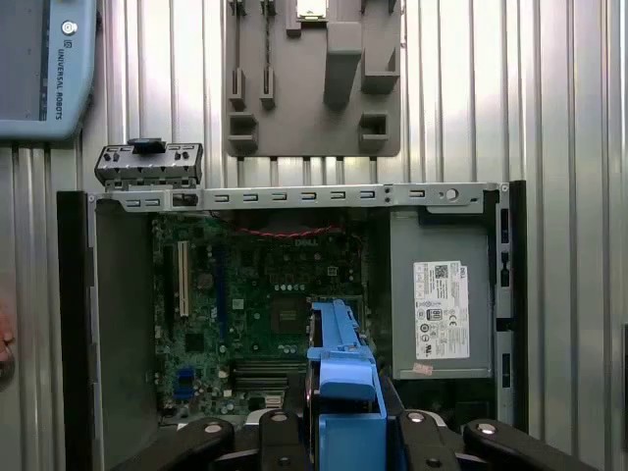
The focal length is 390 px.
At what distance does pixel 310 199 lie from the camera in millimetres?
292

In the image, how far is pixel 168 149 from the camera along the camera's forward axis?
340 millimetres

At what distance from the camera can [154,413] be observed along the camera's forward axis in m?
0.449

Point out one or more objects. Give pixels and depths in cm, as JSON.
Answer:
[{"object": "grey power-supply box", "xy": [442, 295], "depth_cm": 30.6}, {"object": "grey fixture", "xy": [314, 88], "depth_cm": 45.3}]

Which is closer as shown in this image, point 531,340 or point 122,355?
point 122,355

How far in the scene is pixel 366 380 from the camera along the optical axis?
12.8 cm

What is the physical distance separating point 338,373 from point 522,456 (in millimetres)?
57

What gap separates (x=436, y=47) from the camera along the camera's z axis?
46.0 cm

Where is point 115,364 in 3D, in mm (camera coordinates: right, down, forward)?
(-177, 111, 343)

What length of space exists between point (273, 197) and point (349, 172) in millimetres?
190

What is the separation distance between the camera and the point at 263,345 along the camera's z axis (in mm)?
450

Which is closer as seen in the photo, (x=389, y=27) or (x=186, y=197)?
(x=186, y=197)

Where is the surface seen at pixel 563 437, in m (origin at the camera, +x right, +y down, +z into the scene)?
(0.301, 0.237, 0.462)

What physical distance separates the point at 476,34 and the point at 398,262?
12.98 inches

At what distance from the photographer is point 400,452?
0.334 ft

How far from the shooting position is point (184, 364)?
1.482ft

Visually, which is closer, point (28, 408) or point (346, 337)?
point (346, 337)

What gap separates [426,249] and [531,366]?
27.2cm
